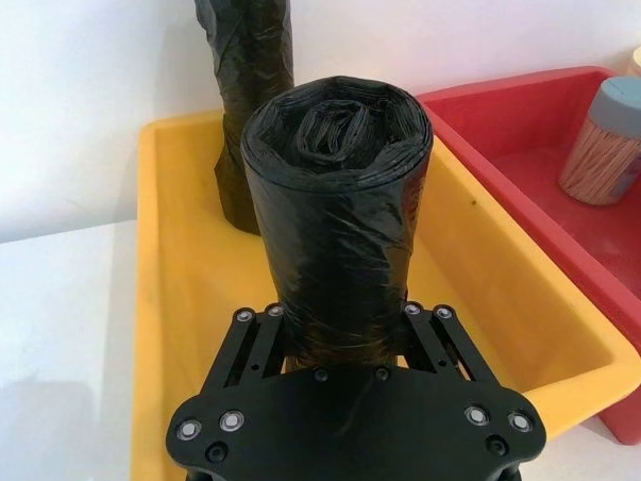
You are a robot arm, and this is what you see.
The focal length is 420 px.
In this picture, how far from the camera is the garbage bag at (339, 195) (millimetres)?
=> Roughly 88 mm from the viewpoint.
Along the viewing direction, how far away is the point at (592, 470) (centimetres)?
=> Roughly 19.5 cm.
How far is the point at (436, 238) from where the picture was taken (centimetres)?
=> About 27.4 cm.
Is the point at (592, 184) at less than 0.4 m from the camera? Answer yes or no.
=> yes
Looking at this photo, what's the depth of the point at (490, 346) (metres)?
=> Looks like 0.233 m.
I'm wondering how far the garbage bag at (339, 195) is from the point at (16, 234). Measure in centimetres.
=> I get 31.3 cm.
